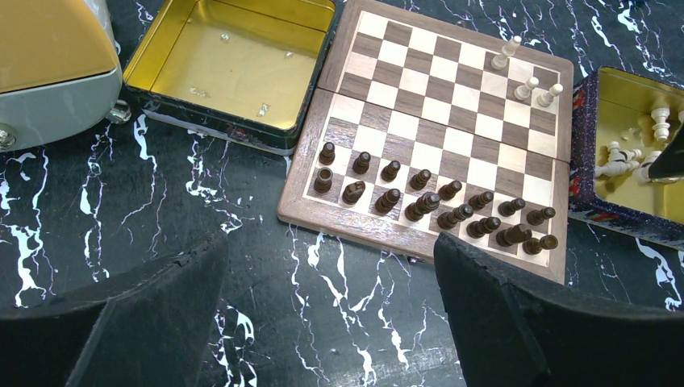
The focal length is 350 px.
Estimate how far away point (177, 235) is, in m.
0.333
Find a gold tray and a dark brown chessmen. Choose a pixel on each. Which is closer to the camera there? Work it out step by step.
Gold tray: at (227, 54), depth ≈ 39.6 cm
Dark brown chessmen: at (535, 245), depth ≈ 33.4 cm
Depths: 33.4 < 39.6
Answer: dark brown chessmen
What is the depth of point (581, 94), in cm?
39.6
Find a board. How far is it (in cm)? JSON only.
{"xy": [416, 105], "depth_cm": 37.8}
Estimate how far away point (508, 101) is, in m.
0.393
